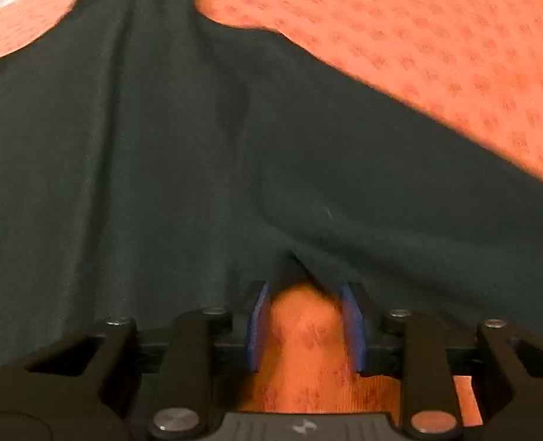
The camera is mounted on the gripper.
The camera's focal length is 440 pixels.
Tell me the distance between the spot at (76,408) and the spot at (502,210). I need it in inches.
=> About 7.3 inches apart.
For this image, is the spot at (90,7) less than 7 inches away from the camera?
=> No.
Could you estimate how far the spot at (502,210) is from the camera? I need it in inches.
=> Looks like 7.2 inches.
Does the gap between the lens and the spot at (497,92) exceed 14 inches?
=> No.
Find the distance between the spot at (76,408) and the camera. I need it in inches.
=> Roughly 2.3 inches from the viewpoint.
